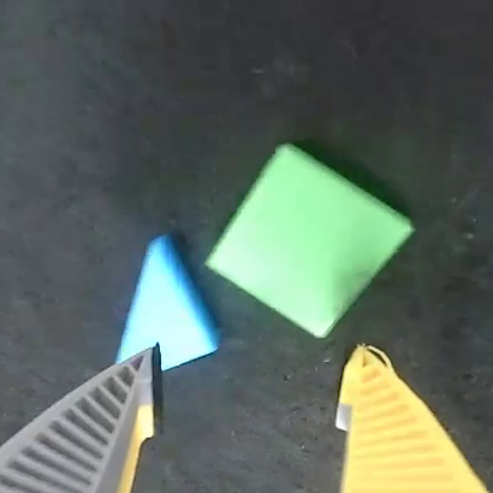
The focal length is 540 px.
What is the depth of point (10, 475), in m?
0.088
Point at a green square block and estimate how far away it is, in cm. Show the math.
Location: (307, 241)
Edges: (244, 202), (369, 282)
Span in pixels = sqrt((369 - 244)^2 + (282 - 202)^2) = 148 px
Physical span ≈ 3.8 cm
Distance = focal length * physical span / span in pixels = 540 * 3.8 / 148 = 13.9 cm
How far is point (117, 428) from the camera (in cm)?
10.1
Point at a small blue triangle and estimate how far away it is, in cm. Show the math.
Location: (170, 318)
Edges: (133, 295), (210, 316)
Span in pixels = sqrt((210 - 133)^2 + (316 - 295)^2) = 80 px
Physical span ≈ 2.4 cm
Distance = focal length * physical span / span in pixels = 540 * 2.4 / 80 = 16.2 cm
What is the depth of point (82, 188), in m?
0.164
